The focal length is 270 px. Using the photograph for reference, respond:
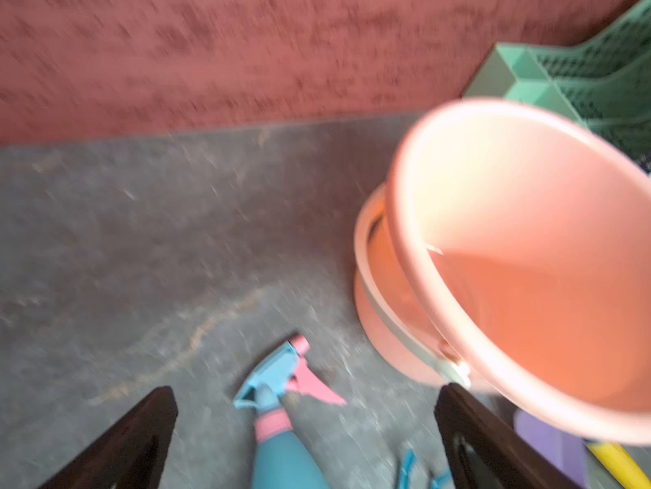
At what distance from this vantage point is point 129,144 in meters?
0.353

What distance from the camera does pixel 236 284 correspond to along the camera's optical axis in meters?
0.306

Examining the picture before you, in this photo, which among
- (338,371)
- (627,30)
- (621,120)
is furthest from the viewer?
(627,30)

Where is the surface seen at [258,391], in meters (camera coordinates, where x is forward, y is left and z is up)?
(0.257, 0.064, -0.130)

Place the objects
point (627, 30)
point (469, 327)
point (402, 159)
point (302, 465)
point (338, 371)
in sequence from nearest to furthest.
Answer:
1. point (469, 327)
2. point (402, 159)
3. point (302, 465)
4. point (338, 371)
5. point (627, 30)

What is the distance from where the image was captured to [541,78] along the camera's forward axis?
1.506 ft

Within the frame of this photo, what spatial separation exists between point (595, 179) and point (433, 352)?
205 mm

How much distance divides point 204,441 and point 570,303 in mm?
339

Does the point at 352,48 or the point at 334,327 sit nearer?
the point at 334,327

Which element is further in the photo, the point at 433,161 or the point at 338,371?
the point at 338,371

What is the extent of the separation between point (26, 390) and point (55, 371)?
24 millimetres

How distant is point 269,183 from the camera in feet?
1.224

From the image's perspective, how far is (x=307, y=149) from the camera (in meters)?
0.412

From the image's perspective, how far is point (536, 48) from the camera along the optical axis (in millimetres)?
482

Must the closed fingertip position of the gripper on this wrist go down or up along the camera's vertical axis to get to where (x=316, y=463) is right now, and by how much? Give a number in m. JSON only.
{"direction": "down", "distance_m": 0.140}

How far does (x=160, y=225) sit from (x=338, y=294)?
8.90 inches

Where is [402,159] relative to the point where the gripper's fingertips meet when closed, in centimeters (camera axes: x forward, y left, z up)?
(8.5, -5.6, 10.1)

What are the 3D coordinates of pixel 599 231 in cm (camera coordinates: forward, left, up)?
(23.9, -22.0, 1.0)

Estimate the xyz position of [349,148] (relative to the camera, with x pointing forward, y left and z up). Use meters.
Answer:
(0.430, -0.035, 0.140)

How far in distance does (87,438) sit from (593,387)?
387mm

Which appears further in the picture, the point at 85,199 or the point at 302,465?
the point at 85,199

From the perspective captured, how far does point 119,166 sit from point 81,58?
0.112m

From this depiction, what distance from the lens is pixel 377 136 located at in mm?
452

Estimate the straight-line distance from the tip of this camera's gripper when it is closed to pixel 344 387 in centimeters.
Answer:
21.4

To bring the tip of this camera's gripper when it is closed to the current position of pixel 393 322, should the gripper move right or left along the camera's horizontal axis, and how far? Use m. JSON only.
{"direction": "right", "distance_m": 0.047}

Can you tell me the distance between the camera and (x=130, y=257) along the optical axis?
0.962 feet

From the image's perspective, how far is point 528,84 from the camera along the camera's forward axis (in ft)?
1.455
